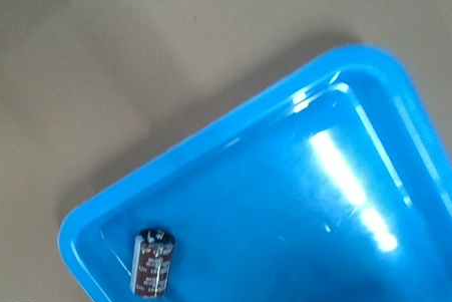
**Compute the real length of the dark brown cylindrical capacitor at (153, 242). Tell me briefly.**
Roughly 5.2 cm at its longest.

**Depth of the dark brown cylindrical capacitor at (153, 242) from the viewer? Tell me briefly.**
28.4 cm from the camera.

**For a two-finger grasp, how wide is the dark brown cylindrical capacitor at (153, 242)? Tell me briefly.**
Roughly 2.7 cm.

